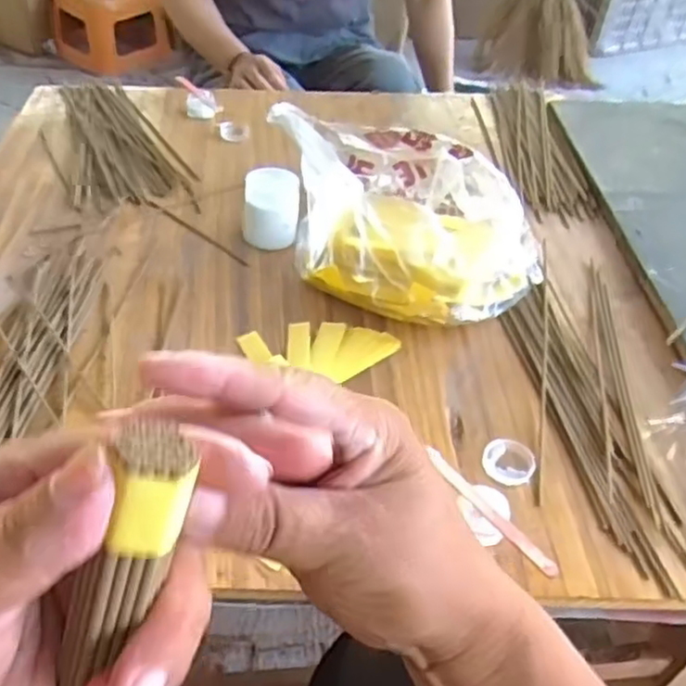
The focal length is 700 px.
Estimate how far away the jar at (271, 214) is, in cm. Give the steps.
Edges: (271, 167), (271, 251)
Actual size ≈ 8.6 cm
Size in pixels = 251 − 167 = 84 px
Distance = focal length × actual size / size in pixels = 700 × 8.6 / 84 = 71.7 cm
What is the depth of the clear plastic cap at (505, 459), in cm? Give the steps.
Edges: (481, 462), (536, 462)
Actual size ≈ 4.2 cm
Size in pixels = 536 − 481 = 55 px
Distance = focal length × actual size / size in pixels = 700 × 4.2 / 55 = 53.5 cm
